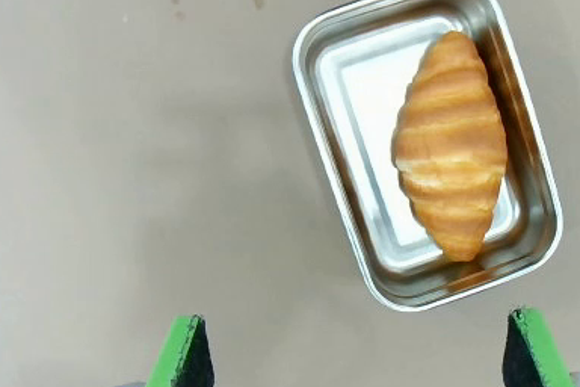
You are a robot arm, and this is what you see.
Operator: Looking at the container at column 358, row 53 and the bread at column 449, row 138, which would measure shorter in length if you took a ruler to it?
Robot: the bread
Operator: Seen from the wrist camera, is moving the container at column 358, row 53 toward the bread a move to the right or to the left?
Robot: right
Operator: Which way, up or down in the image, would the container at column 358, row 53 have to slide to end up at the bread?
Robot: down
